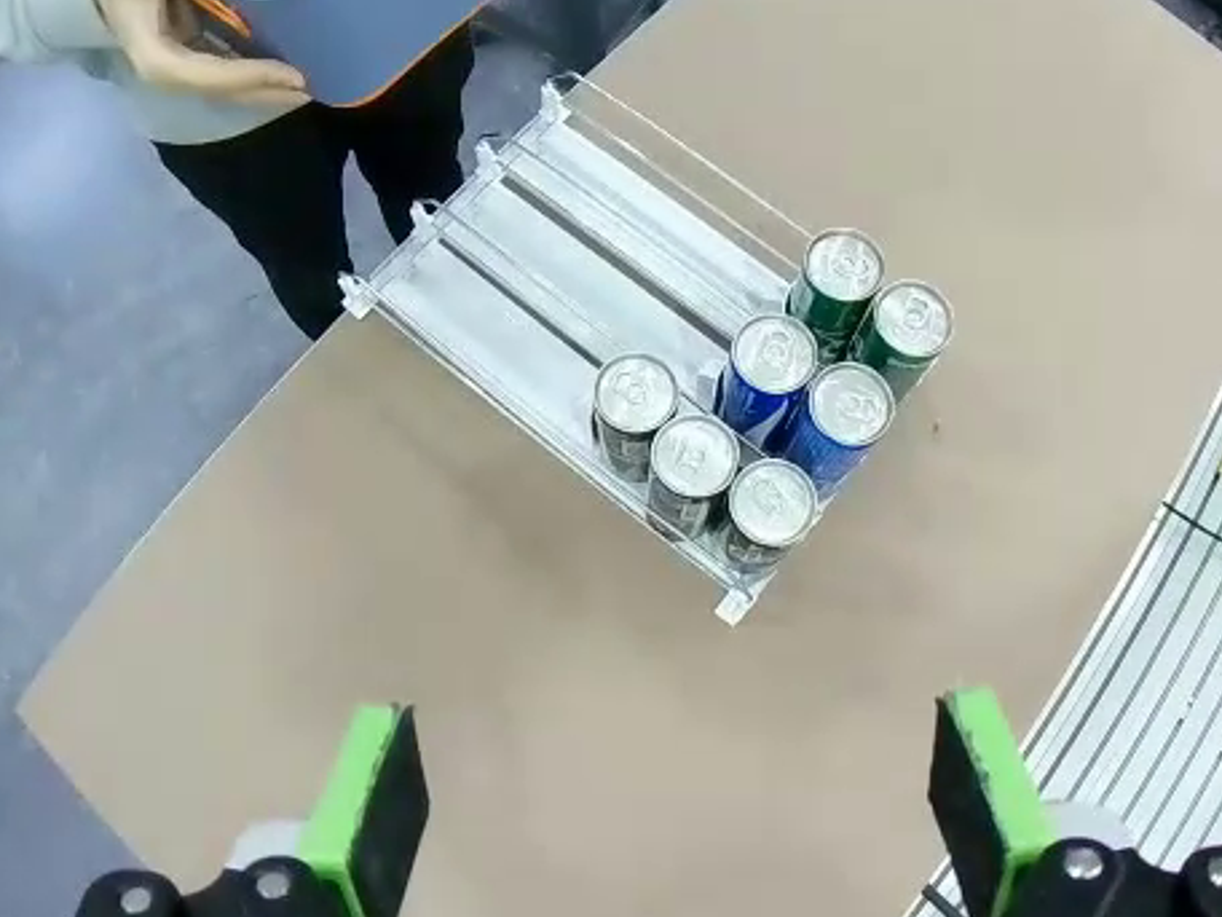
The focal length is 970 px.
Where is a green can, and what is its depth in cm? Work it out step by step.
Position in the image: (909, 325)
Edges: (871, 308), (935, 357)
Size in pixels = √((935 - 871)² + (357 - 308)²) = 81 px
Actual size ≈ 4.9 cm
Depth = focal length · actual size / size in pixels = 970 · 4.9 / 81 = 58.7 cm
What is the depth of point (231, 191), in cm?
88.5
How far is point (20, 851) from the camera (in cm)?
128.5
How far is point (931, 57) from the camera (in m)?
0.820
